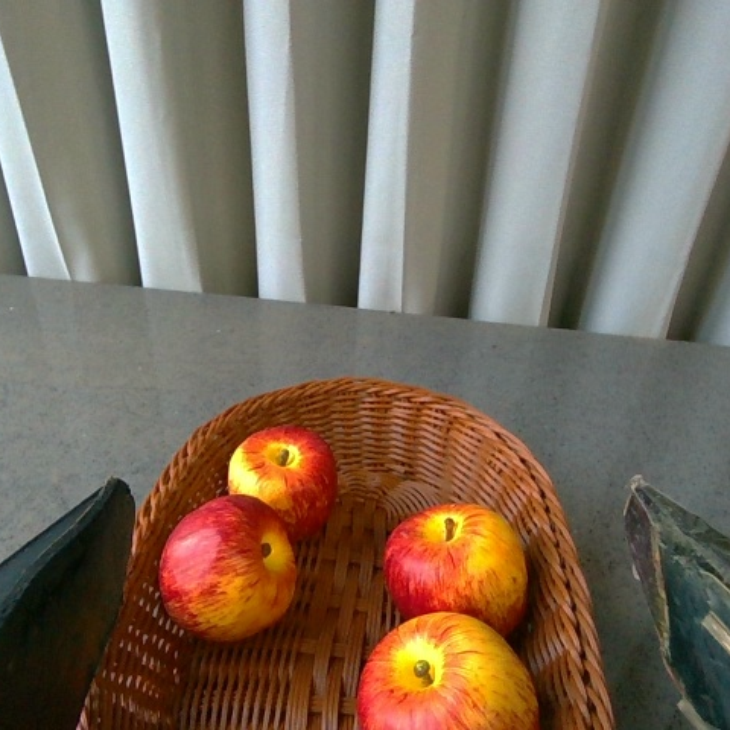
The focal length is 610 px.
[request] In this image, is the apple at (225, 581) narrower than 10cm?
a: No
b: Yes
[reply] b
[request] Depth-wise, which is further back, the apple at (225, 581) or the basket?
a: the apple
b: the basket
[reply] b
